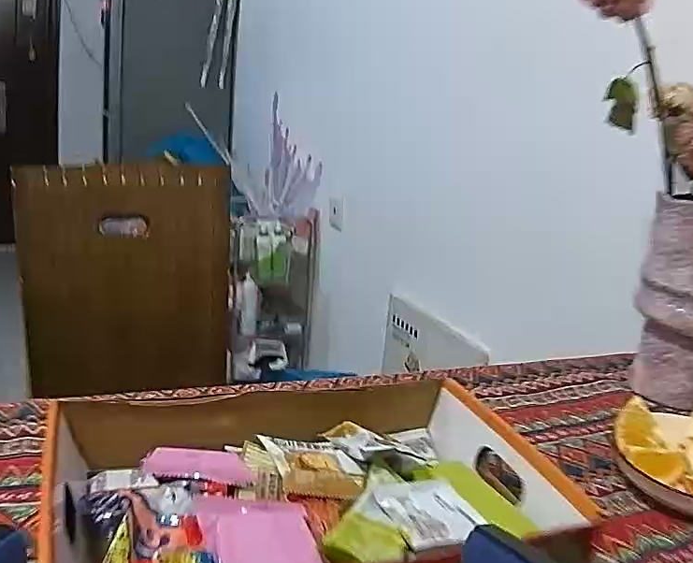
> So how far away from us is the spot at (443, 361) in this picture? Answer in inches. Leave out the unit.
58.9
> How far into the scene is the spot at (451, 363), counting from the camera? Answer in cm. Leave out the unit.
146.4
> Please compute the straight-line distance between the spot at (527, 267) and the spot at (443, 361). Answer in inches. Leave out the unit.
13.2
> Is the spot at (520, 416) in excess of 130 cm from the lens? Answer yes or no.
No.
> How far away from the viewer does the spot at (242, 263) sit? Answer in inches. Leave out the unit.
83.2
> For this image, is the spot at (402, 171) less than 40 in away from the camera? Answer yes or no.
No.
